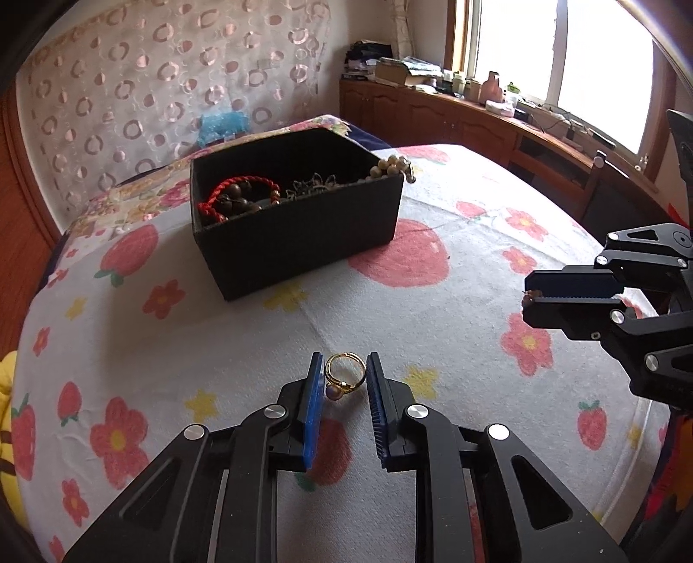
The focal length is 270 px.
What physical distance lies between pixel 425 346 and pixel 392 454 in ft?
0.274

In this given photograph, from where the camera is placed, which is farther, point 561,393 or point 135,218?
point 135,218

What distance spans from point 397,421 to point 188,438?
6.5 cm

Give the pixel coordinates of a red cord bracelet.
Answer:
(236,195)

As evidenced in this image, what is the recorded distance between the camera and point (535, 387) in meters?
0.122

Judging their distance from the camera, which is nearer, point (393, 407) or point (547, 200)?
point (393, 407)

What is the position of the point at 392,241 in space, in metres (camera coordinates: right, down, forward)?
(0.035, -0.040, 0.196)

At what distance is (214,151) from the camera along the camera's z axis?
18.4cm

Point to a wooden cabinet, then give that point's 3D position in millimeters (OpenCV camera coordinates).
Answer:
[455,126], at (581, -897, 1127)

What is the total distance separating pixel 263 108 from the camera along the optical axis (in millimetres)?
1545

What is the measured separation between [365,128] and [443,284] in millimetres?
2013

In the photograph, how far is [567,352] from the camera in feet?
0.442

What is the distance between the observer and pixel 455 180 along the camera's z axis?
0.273 meters

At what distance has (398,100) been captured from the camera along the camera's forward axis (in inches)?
52.76

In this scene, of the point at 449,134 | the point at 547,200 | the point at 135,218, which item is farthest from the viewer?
the point at 449,134

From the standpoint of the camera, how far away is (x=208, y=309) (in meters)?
0.154

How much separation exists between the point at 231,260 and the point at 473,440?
0.139 meters

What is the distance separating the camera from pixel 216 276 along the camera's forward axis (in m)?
0.138

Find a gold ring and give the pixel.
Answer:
[344,376]

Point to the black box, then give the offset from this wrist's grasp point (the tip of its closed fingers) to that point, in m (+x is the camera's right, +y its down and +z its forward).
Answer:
(302, 247), offset (-0.025, -0.063, 0.025)

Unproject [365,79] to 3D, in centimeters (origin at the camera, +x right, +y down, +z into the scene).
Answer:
(14.6, -162.0, 151.6)
